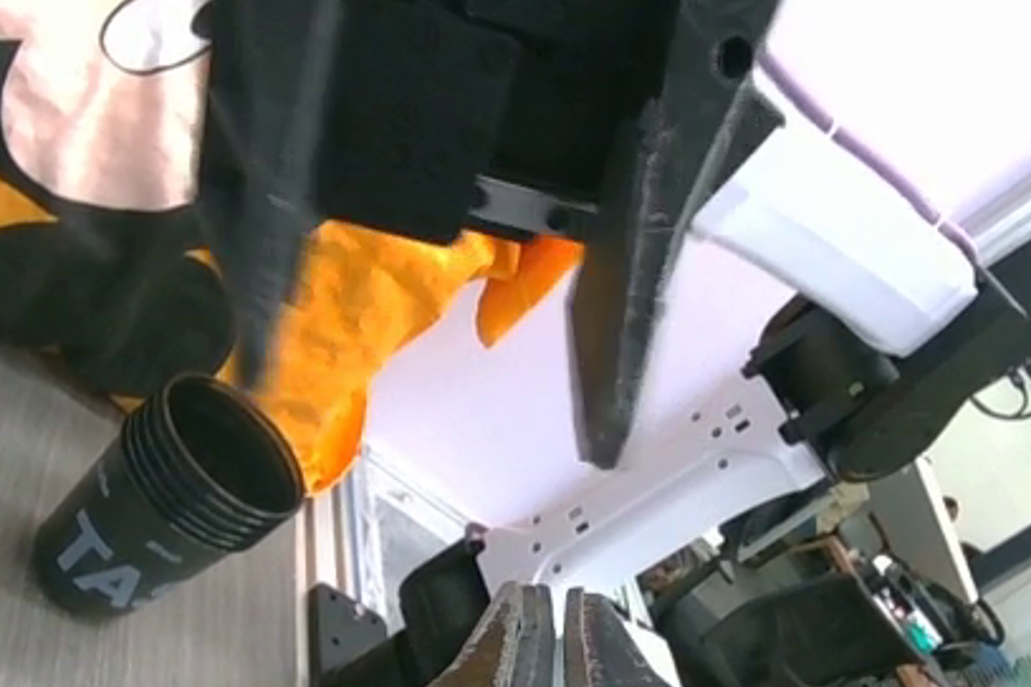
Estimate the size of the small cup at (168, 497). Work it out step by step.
True size ≈ 14.0 cm
Edge pixels: (46, 594), (268, 419)
Size in the image = √((268 − 46)² + (594 − 419)²) = 283 px
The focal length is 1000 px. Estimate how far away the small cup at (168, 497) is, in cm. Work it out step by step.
Distance from the camera = focal length × true size / size in the image = 1000 × 14.0 / 283 = 49.5 cm
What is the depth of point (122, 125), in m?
0.496
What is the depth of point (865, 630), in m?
2.833
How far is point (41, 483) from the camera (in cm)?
54.2
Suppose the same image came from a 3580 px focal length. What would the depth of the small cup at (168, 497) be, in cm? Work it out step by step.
Distance from the camera = focal length × true size / size in the image = 3580 × 14.0 / 283 = 177.1 cm
